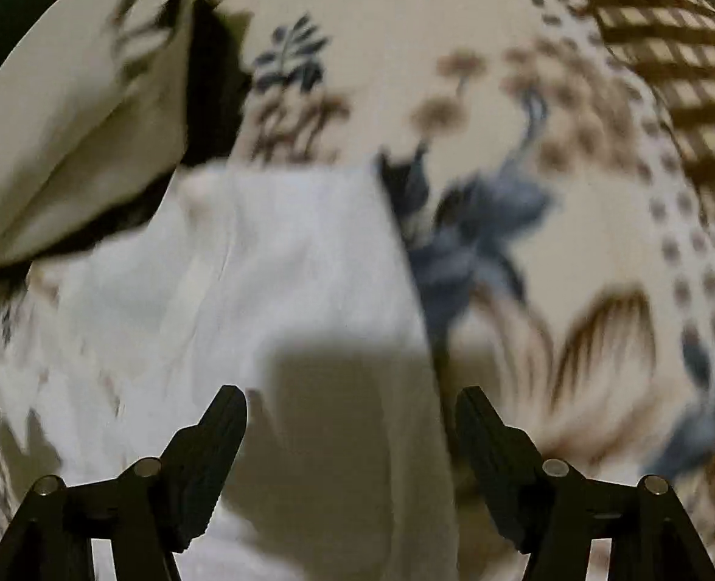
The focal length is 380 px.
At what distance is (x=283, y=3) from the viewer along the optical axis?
0.208m

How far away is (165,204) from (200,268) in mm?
52

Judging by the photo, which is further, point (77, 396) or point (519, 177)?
point (77, 396)

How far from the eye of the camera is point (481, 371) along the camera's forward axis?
141mm

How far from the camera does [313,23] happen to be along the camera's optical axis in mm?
194

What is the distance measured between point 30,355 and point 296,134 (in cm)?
29.5

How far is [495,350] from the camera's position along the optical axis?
140 mm

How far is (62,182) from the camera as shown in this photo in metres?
0.149

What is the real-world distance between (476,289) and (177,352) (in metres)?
0.149

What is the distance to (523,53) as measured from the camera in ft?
0.488

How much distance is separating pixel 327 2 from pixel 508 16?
0.383ft

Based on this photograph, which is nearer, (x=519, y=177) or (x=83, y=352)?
(x=519, y=177)

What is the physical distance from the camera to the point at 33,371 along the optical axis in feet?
0.760

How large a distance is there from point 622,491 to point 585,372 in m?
0.073

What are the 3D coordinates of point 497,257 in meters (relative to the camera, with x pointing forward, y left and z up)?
(0.144, -0.056, 0.013)

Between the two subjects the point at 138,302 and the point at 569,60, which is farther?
the point at 138,302

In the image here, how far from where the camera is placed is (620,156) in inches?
5.10

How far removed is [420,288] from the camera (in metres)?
0.151

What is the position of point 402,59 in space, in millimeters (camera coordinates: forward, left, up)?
(169, -24, 120)

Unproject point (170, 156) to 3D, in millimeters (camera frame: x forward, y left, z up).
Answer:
(179, 102, 74)

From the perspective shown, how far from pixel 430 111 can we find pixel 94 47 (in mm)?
154
